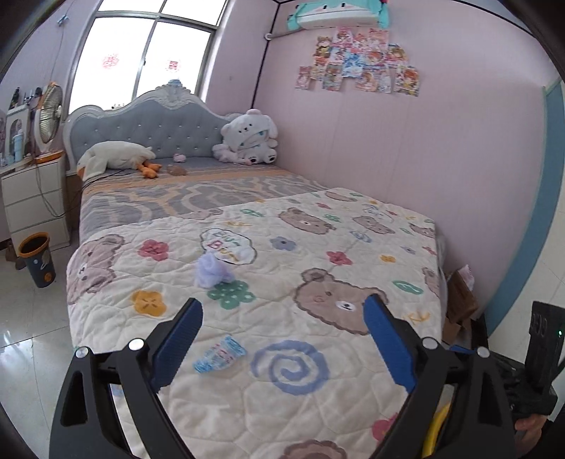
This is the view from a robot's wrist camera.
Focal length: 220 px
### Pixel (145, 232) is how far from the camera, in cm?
Approximately 51.6 cm.

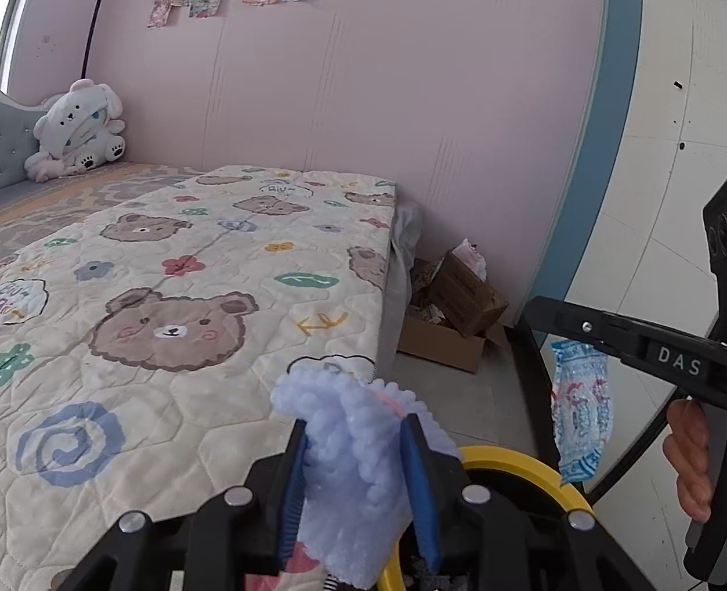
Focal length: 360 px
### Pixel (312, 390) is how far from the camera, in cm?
Approximately 10.8 cm.

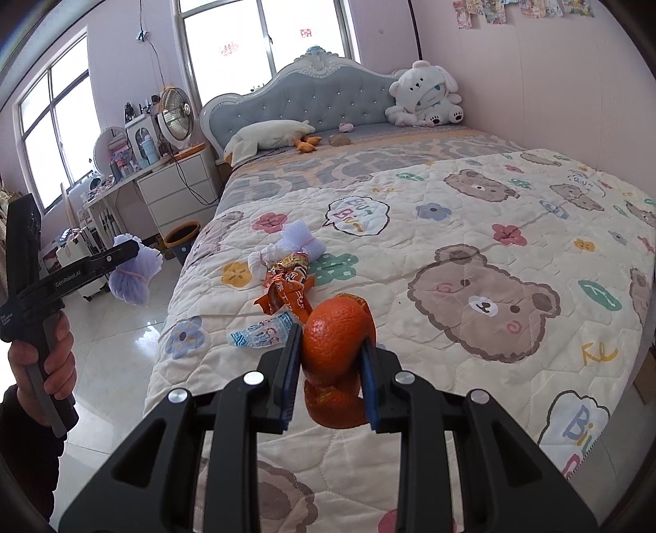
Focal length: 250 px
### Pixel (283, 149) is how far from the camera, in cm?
Approximately 149.4 cm.

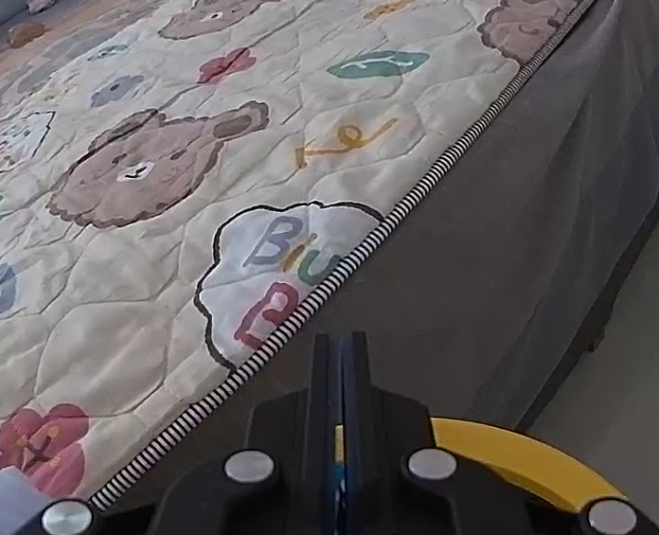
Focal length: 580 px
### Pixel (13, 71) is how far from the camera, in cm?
Approximately 122.1 cm.

